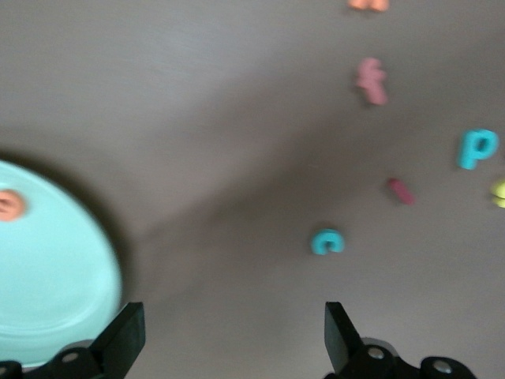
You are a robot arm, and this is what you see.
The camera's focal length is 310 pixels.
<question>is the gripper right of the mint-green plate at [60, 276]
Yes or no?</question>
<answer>Yes</answer>
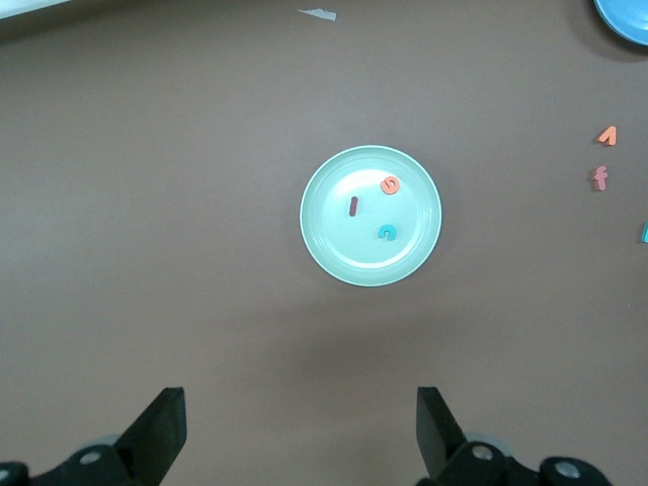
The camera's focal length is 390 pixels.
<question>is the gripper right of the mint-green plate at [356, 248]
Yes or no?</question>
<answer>No</answer>
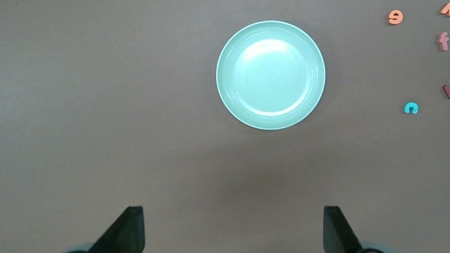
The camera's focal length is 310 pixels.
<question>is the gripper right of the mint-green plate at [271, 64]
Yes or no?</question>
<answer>No</answer>
